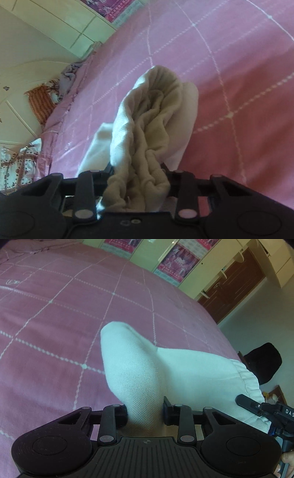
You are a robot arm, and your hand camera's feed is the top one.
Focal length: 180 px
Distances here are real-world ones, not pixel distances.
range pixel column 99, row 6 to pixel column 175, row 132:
181.4 cm
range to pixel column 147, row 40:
56.6 cm
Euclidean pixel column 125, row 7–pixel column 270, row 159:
180.2 cm
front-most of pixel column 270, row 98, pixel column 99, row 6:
pixel column 270, row 98
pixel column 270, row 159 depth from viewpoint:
14.9 cm
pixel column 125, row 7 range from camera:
149.0 cm
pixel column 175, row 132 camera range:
15.2 cm
